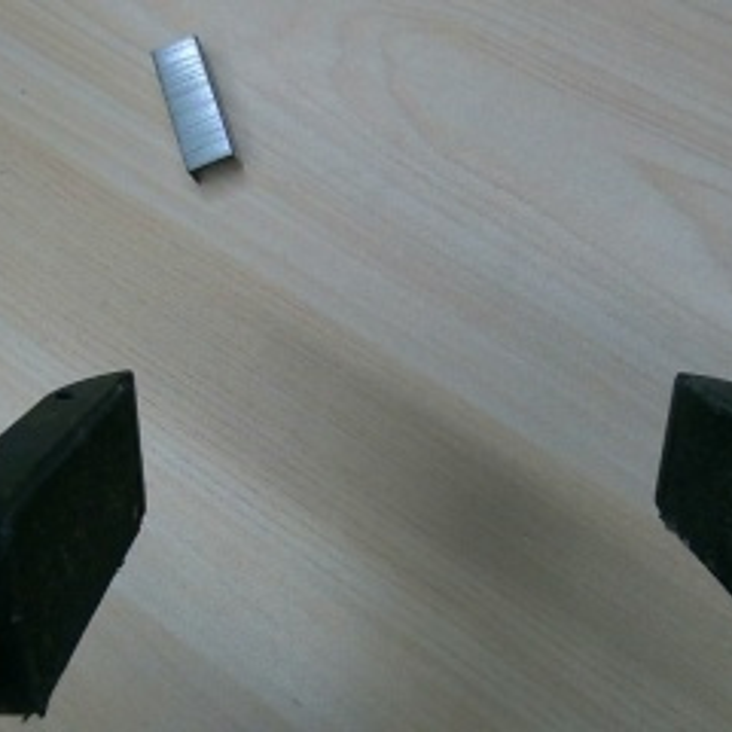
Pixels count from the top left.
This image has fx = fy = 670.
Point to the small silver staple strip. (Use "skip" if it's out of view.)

column 196, row 102

